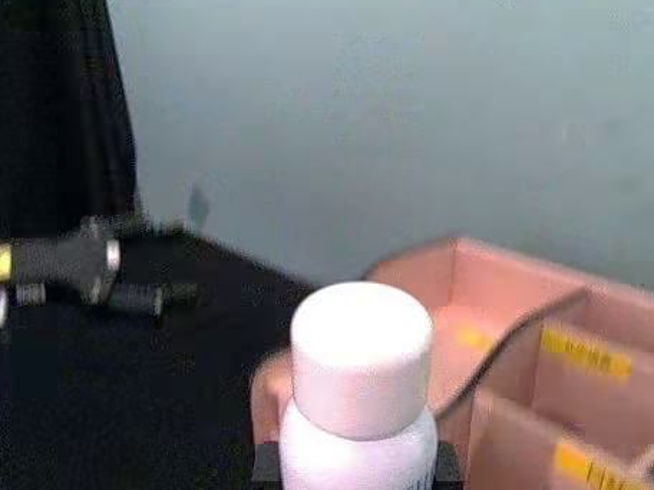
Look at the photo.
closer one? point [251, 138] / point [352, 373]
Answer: point [352, 373]
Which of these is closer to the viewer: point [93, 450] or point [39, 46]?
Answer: point [93, 450]
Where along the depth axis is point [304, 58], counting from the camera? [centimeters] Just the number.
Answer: 62.3
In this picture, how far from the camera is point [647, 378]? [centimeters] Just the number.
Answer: 27.4
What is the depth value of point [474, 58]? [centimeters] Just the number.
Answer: 46.8
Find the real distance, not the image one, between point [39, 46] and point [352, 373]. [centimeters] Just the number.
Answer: 97.1
